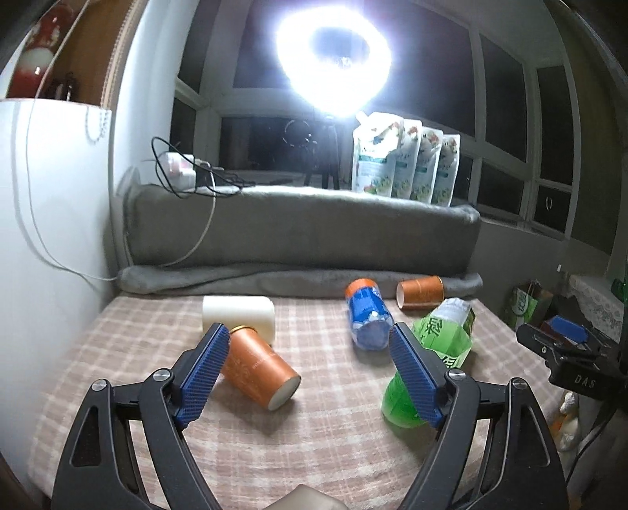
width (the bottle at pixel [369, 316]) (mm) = 58
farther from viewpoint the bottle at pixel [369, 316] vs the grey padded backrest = grey padded backrest
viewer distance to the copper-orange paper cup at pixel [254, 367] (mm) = 221
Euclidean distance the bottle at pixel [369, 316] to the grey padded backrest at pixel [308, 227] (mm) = 215
